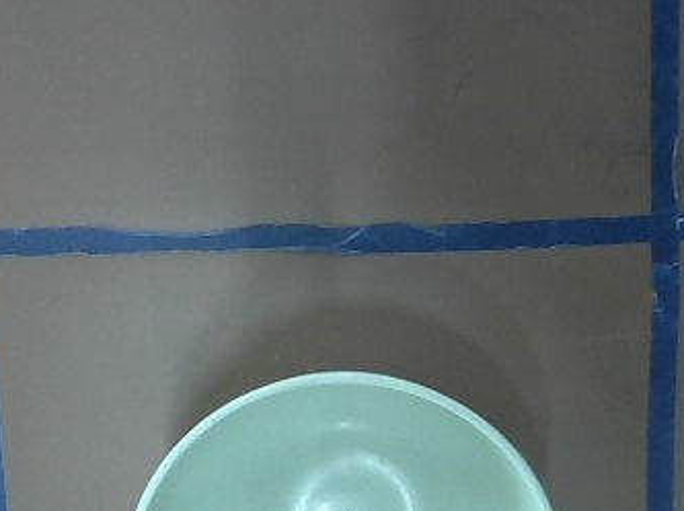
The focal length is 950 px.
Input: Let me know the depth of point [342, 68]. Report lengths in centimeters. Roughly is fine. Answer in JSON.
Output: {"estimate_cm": 30}
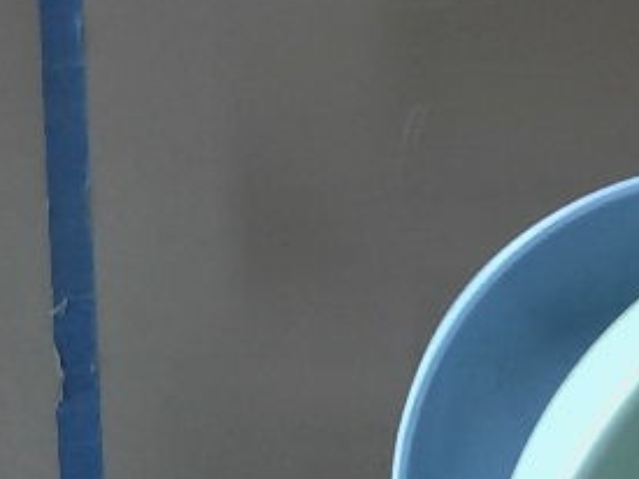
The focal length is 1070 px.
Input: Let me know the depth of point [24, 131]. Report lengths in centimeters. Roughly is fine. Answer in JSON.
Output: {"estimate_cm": 24}
